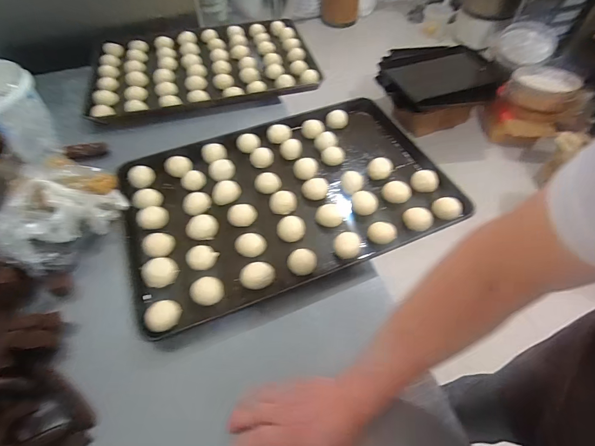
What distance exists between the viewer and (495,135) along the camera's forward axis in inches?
76.21

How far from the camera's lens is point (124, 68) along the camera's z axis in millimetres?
914

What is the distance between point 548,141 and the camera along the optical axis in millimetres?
1925

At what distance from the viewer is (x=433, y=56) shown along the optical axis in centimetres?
194.2

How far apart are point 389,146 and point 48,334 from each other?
70.9cm

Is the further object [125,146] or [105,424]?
[125,146]

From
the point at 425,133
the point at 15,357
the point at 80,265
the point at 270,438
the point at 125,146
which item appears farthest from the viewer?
the point at 425,133

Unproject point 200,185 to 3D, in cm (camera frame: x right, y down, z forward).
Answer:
(-19.5, -7.5, 66.8)

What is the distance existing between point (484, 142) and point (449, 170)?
27.8 cm

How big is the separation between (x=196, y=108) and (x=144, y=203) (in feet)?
1.028

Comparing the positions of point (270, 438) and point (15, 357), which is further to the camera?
point (15, 357)

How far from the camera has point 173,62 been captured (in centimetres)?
93.7

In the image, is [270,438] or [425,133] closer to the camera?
[270,438]

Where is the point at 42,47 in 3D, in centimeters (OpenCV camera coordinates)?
(-89.0, -61.3, 116.3)

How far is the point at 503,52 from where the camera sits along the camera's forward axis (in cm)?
198.1

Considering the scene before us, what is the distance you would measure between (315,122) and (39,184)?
1.750 ft

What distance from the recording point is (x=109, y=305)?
0.585 m

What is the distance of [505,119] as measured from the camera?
1826 mm

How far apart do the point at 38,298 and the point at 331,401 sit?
48.4cm

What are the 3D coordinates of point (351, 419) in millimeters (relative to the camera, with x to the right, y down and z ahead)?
(59, 218, 368)

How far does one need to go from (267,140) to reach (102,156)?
1.206ft

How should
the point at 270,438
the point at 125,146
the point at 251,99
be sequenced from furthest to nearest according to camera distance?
the point at 251,99
the point at 125,146
the point at 270,438

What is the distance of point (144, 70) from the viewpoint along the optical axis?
0.942 meters
